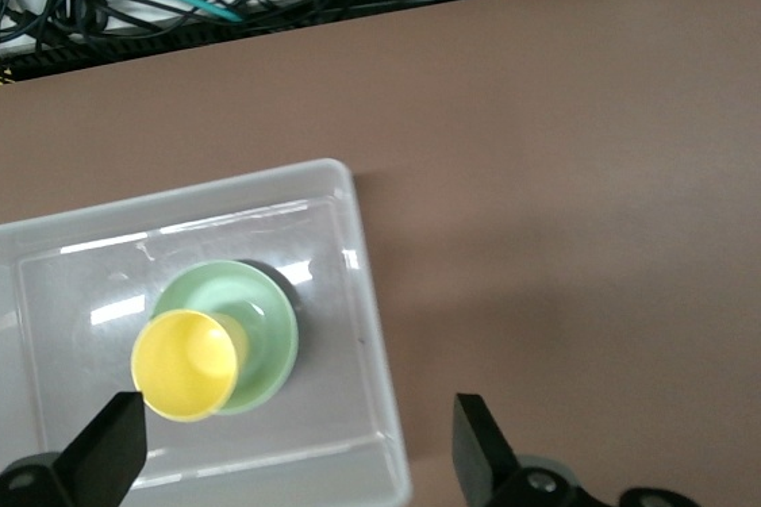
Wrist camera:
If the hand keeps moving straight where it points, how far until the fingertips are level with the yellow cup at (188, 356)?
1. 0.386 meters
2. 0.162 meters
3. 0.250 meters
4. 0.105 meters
3

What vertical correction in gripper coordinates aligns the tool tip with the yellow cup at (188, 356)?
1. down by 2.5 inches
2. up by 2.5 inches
1

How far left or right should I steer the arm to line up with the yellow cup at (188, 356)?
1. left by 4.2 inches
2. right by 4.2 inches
1

